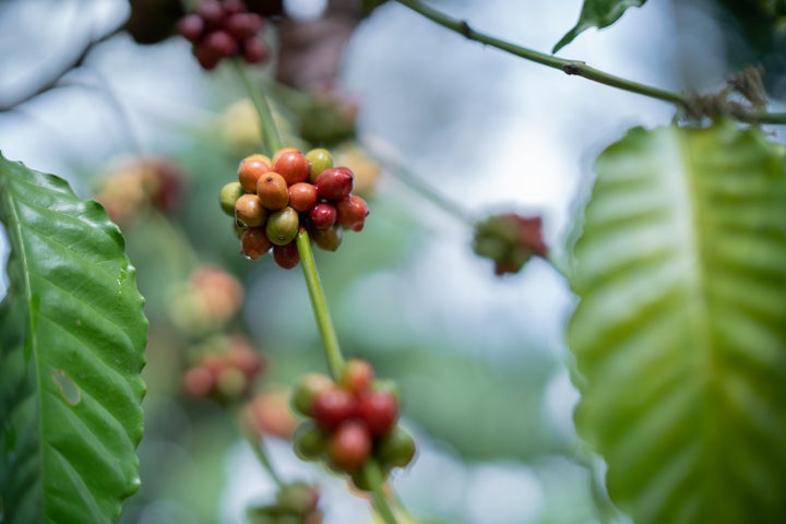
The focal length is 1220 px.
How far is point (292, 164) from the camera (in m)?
0.365
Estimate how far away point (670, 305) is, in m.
0.325
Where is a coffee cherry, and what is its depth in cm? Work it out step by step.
Location: (349, 445)
Edge pixels: (340, 468), (358, 423)
Apparent size = √((358 − 340)² + (468 − 423)²) = 48 px
Physical size ≈ 1.4 cm
Depth = focal length × physical size ÷ apparent size = 1220 × 1.4 ÷ 48 = 35.6 cm
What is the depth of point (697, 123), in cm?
37.2
